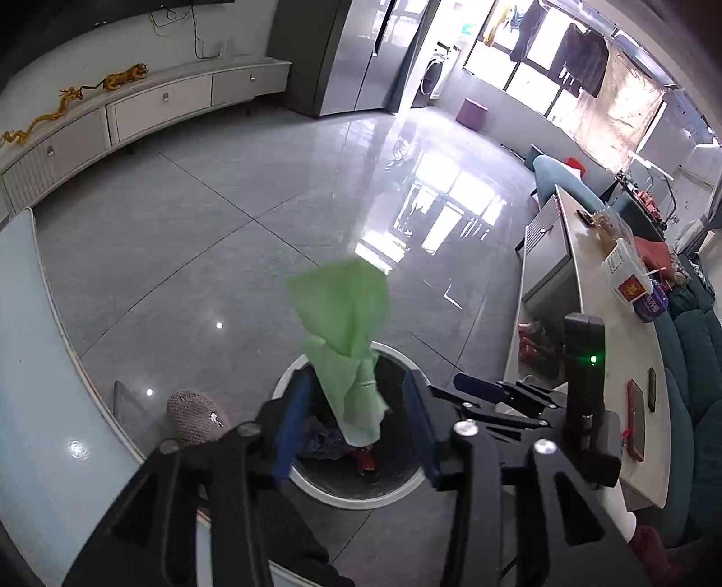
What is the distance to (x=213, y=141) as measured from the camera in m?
1.116

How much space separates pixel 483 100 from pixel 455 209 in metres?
2.670

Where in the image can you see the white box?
(627,276)

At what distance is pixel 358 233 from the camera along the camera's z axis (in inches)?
38.20

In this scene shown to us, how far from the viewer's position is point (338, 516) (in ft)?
1.538

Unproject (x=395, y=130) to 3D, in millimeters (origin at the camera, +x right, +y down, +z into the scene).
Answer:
(292, -1306, 1775)

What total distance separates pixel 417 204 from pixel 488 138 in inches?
104.32

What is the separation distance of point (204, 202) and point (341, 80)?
126.1cm

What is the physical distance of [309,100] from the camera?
56.12 inches

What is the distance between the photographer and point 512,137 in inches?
104.53

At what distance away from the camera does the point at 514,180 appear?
6.682ft

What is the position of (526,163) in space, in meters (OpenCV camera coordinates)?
(2.036, -1.692, 2.552)

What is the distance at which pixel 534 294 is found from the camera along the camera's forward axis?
746 mm

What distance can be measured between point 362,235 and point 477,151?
200.8 centimetres

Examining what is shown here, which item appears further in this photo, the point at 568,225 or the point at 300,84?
the point at 300,84

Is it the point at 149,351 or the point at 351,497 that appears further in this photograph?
the point at 149,351

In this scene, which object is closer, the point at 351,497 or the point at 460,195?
the point at 351,497

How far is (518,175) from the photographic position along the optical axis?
219.5 centimetres
